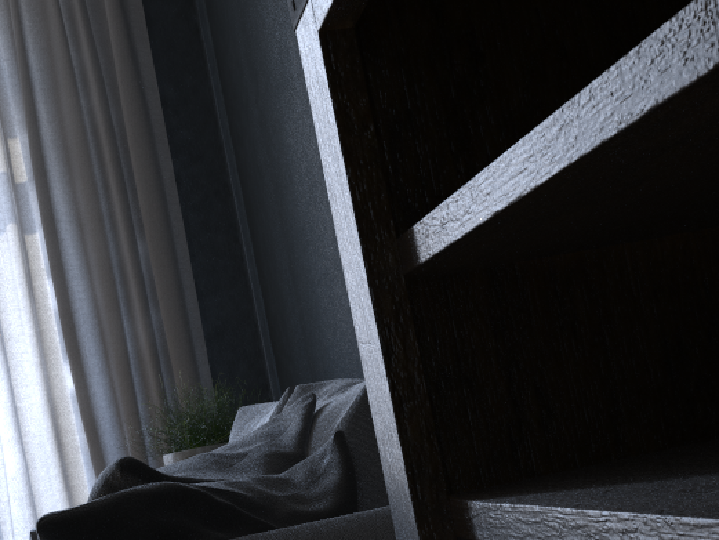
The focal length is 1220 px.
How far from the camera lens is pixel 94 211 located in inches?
172

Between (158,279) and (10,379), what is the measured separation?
0.63 metres

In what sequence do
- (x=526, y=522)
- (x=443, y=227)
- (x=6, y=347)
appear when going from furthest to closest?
(x=6, y=347) → (x=443, y=227) → (x=526, y=522)

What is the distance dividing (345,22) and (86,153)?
3.46 meters

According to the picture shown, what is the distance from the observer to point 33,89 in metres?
4.41

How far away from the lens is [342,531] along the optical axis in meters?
1.24

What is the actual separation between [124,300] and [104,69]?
0.86 meters

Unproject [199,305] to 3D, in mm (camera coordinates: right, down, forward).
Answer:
(-607, 136, 4618)

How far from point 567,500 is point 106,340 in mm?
3659

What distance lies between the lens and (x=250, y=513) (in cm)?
145

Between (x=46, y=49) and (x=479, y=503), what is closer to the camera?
(x=479, y=503)

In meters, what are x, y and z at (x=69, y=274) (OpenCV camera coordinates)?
(-1.03, 0.01, 4.33)

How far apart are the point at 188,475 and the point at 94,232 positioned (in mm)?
2874

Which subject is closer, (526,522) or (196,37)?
(526,522)

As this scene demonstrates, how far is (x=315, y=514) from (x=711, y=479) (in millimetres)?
750

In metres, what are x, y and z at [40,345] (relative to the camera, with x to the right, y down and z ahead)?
(-1.13, 0.27, 4.29)

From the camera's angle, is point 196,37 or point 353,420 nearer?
point 353,420

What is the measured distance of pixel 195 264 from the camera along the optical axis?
4642 mm

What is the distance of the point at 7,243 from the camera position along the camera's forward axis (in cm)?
433

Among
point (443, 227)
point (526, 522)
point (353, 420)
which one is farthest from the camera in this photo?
point (353, 420)

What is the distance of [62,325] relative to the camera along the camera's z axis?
4.29 meters

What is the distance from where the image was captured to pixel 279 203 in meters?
3.82

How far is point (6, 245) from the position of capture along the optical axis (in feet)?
14.2
